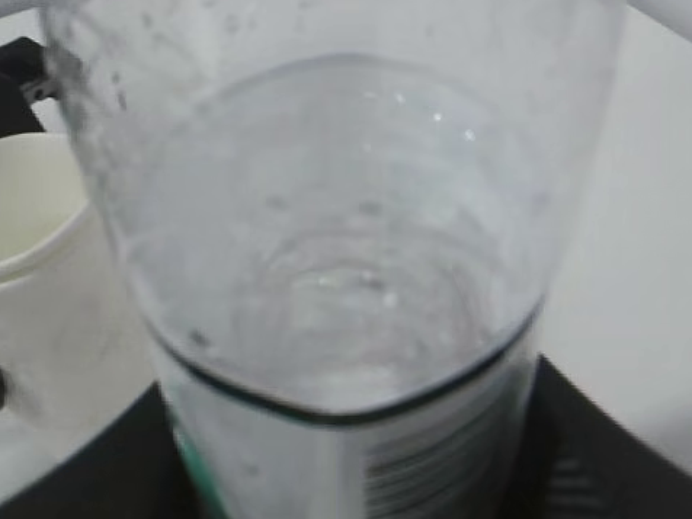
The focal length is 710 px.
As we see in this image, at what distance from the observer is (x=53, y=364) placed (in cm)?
23.1

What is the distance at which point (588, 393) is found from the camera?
279 mm

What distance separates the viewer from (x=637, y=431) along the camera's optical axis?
0.865ft

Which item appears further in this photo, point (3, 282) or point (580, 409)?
point (3, 282)

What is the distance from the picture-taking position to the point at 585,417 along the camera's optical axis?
0.088 meters

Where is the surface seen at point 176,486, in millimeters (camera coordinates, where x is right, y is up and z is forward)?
(-19, -25, 82)

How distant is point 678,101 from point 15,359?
0.359 meters

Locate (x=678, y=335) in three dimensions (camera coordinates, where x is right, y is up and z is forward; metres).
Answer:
(0.134, -0.030, 0.289)

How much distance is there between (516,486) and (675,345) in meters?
0.220

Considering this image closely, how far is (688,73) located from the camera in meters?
0.416

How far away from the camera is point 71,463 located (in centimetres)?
8.1

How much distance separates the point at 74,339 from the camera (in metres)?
0.230

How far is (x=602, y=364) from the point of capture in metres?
0.287

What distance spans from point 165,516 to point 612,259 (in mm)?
285

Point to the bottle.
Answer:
[345,275]

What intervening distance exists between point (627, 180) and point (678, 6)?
15.0 cm

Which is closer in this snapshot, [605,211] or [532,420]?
[532,420]
